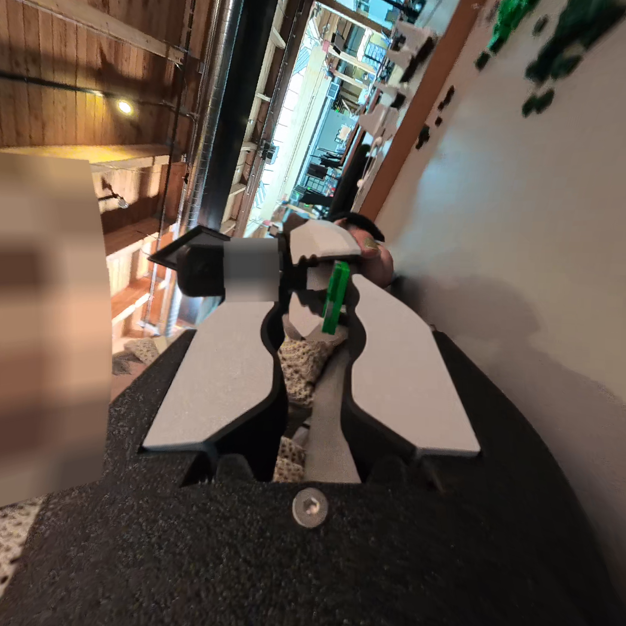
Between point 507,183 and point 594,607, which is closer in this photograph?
point 594,607

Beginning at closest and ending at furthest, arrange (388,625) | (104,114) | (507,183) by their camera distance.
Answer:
(388,625) < (507,183) < (104,114)

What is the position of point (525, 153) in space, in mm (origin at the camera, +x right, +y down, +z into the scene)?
(116, -87, 159)

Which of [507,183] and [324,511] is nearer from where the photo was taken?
[324,511]

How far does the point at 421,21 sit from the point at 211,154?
4743 mm

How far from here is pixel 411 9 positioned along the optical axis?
3.468 m

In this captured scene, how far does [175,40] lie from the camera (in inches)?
154.61

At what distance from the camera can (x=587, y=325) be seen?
9.5 centimetres

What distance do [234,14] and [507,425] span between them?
5.241 metres

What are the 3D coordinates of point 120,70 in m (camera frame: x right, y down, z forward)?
(-2.179, -2.761, 3.291)

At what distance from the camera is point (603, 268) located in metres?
0.096

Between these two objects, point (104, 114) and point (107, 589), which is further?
point (104, 114)

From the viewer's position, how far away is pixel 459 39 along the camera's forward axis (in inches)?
14.60

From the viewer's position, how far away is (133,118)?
12.438 feet

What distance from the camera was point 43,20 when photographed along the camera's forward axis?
236.8 centimetres

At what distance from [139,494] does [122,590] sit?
0.050 feet

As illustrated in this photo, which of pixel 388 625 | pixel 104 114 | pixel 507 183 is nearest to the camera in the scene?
pixel 388 625

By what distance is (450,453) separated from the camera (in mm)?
63

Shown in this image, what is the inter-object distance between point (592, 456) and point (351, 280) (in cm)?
8.8

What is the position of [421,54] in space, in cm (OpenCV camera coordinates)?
(16.5, -39.3, 43.8)

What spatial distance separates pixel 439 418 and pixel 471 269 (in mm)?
126

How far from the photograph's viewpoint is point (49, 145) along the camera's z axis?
291.4cm

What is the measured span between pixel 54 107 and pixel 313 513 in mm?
4164
